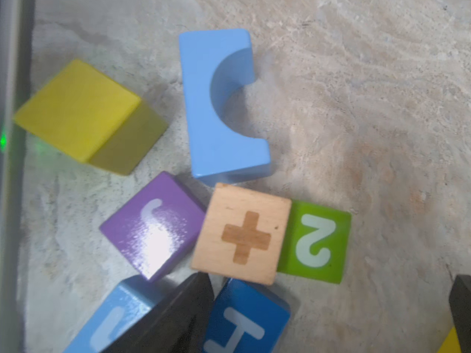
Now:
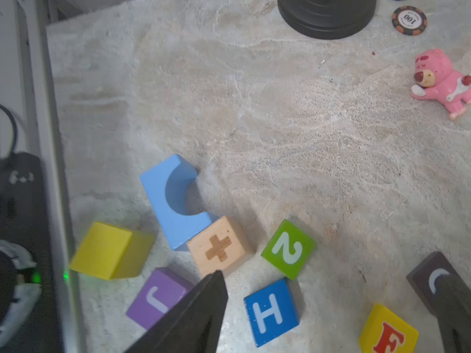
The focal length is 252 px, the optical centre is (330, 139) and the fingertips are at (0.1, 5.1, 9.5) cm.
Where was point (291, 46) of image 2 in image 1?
out of view
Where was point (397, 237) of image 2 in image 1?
out of view
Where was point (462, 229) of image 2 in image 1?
out of view
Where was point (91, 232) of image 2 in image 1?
[65, 74]
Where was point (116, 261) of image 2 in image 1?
[103, 137]
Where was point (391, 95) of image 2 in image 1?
out of view
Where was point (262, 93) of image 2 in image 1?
out of view
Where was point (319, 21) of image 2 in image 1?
out of view
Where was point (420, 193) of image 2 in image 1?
out of view
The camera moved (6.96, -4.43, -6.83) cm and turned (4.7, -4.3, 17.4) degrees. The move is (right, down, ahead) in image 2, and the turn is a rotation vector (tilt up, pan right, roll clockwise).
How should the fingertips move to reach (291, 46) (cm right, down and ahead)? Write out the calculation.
Match in image 1: out of view, so can't triangulate
Estimated depth ~ 27.2 cm
Right of the camera ~ -4.2 cm
Down from the camera ~ -9.5 cm
From the fingertips = (right, down, depth) - fingertips = (-4.2, -9.5, 27.2) - (0.1, 5.1, 9.5) = (-4.3, -14.6, 17.7) cm
Between the fingers? no
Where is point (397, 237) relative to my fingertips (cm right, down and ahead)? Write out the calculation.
Match in image 1: out of view, so can't triangulate
Estimated depth ~ 20.7 cm
Right of the camera ~ 5.5 cm
Down from the camera ~ 7.5 cm
From the fingertips = (right, down, depth) - fingertips = (5.5, 7.5, 20.7) - (0.1, 5.1, 9.5) = (5.4, 2.4, 11.2) cm
Between the fingers? no
